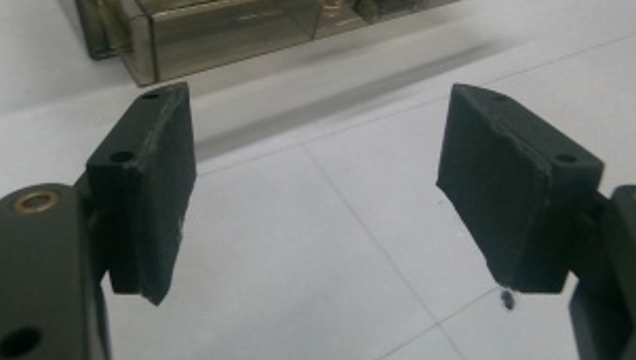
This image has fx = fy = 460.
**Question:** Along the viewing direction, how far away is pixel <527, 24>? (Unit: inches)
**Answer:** 12

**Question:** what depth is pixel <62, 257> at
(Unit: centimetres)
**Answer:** 6

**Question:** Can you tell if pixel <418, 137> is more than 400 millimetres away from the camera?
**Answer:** no

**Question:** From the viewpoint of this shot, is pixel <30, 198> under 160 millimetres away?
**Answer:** yes

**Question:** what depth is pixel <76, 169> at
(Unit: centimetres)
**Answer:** 17

